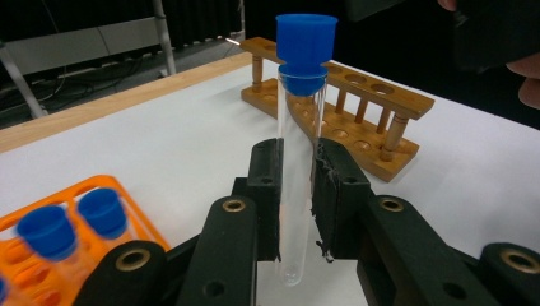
**Give me the depth of the point at (112, 60). Say it as you would aloud.**
one hundred ninety-five centimetres

**How far away from the viewer does the point at (280, 208) sit? Say it as you would aloud.**
nine centimetres

**What's the as-the-crow-flies distance from the point at (13, 69) to the point at (280, 208)? Say it as you would aloud.**
one hundred seventy centimetres

**Is the separation between the point at (13, 69) and the camera under 70 centimetres?**
no

**From this vantage point, how far off is the point at (196, 135)? Say it as you would aloud.**
thirty-four centimetres

